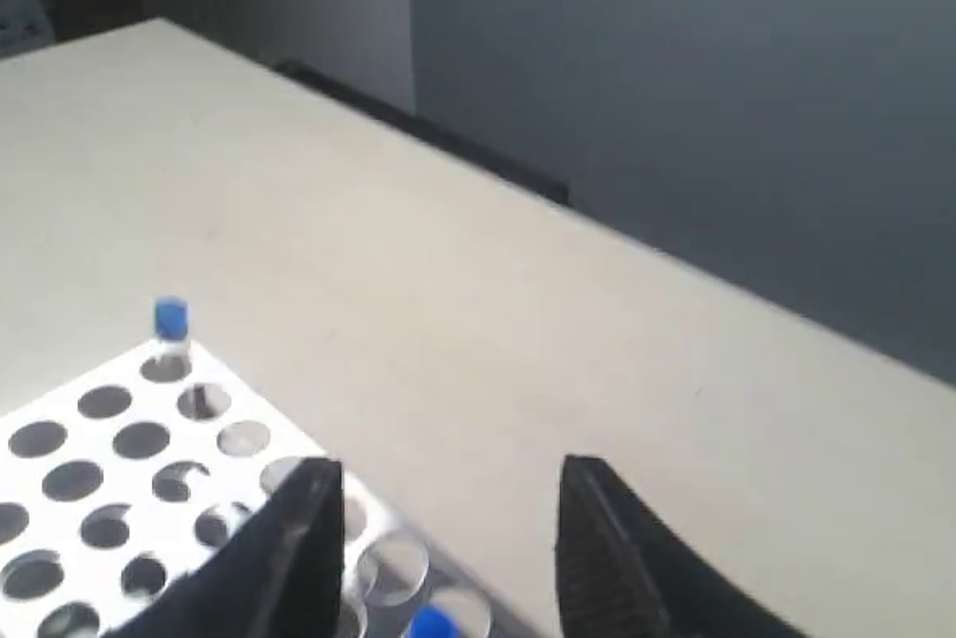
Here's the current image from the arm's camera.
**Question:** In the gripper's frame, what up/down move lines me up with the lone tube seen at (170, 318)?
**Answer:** Down by 36 millimetres.

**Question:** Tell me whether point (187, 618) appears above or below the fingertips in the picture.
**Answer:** Below.

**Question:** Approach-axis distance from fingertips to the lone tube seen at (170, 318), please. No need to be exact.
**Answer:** Around 173 millimetres.

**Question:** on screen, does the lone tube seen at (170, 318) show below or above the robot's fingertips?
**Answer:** Above.

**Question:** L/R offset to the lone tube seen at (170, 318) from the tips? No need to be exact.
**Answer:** Left by 103 millimetres.

